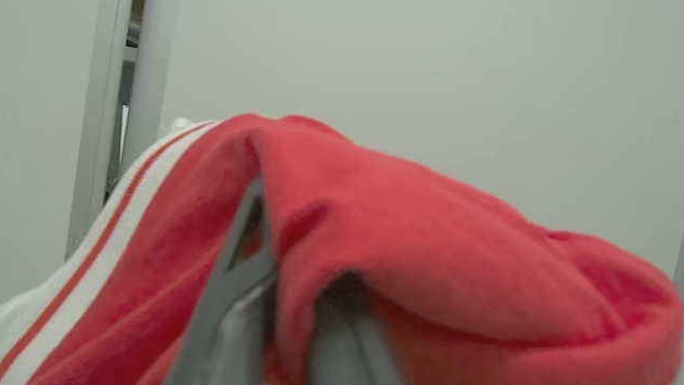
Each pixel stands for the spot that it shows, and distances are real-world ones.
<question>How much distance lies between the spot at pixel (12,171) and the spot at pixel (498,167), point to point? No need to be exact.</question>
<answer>26 inches</answer>
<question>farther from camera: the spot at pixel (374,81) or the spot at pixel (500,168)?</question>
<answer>the spot at pixel (500,168)</answer>
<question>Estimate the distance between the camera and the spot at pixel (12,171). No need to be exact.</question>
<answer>20 inches</answer>
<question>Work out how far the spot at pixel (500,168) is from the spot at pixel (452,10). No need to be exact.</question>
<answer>10 inches</answer>
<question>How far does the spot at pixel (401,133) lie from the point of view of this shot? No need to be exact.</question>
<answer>28 inches</answer>
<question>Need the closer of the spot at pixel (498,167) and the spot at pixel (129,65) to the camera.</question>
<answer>the spot at pixel (129,65)</answer>
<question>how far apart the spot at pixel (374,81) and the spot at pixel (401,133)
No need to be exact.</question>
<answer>3 inches</answer>
